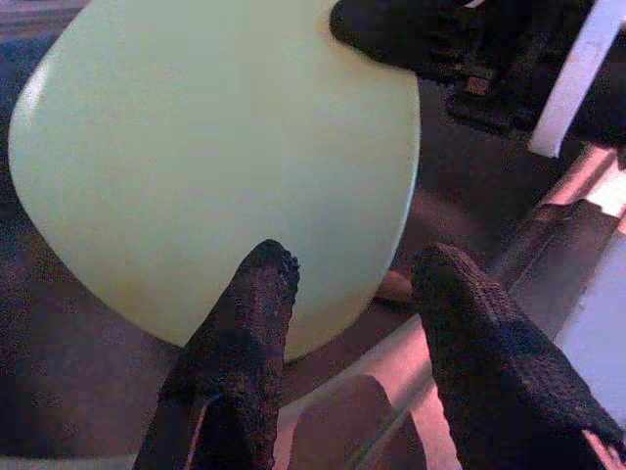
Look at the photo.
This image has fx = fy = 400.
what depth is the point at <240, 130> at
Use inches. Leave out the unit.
7.7
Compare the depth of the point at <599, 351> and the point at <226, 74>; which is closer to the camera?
point at <599, 351>
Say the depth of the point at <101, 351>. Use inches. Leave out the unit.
11.7
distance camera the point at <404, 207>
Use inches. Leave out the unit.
6.9
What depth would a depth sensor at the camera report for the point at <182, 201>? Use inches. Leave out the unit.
7.9
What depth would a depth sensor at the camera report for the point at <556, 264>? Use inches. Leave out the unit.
6.9
